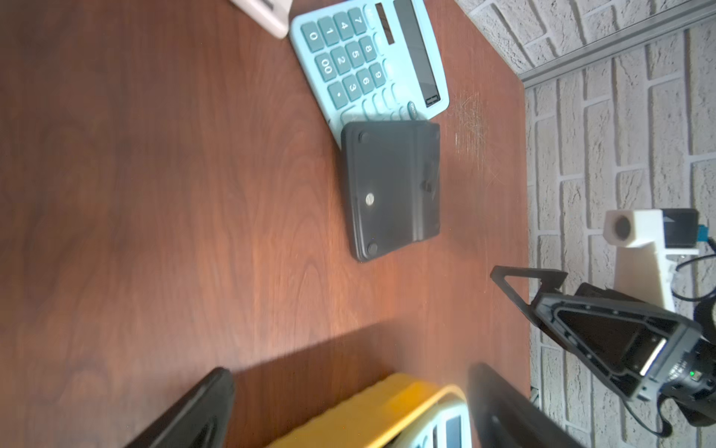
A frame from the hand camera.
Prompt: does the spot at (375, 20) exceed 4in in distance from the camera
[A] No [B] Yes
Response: [B] Yes

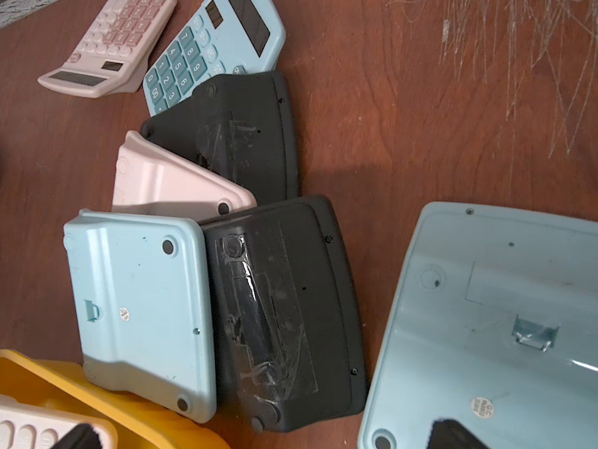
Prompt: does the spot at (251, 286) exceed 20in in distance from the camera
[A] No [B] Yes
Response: [A] No

